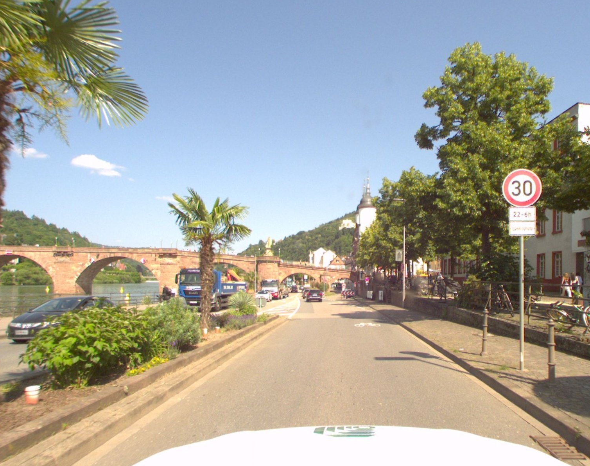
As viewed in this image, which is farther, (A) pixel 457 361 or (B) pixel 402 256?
(B) pixel 402 256

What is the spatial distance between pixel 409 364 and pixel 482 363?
50.4 inches

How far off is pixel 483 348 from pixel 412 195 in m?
8.15

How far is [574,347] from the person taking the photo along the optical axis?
6447 mm

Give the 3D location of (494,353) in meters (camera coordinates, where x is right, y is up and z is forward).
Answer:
(3.90, -2.30, 6.77)

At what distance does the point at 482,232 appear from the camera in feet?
46.1

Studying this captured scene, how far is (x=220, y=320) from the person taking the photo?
12966 millimetres

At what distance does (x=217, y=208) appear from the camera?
34.5ft

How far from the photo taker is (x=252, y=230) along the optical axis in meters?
10.7

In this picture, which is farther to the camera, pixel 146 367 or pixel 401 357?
pixel 401 357

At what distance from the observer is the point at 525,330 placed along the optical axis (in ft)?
27.3

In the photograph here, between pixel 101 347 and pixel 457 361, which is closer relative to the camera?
pixel 101 347

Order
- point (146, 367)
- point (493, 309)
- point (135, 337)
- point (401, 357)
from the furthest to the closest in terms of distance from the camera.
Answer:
1. point (493, 309)
2. point (401, 357)
3. point (135, 337)
4. point (146, 367)

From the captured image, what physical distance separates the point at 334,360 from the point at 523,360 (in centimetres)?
350

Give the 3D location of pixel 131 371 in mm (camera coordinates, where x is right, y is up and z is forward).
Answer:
(-2535, -2161, 6070)

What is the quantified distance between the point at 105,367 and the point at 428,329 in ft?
29.1

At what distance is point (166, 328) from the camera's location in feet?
25.0

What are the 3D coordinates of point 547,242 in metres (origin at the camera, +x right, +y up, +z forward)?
(21.86, -0.68, 30.52)

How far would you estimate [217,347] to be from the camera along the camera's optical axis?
328 inches

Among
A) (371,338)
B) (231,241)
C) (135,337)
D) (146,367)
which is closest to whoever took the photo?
(146,367)

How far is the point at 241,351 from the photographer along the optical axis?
9012 mm

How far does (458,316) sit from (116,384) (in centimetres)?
1183

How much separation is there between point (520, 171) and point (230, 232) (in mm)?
7539
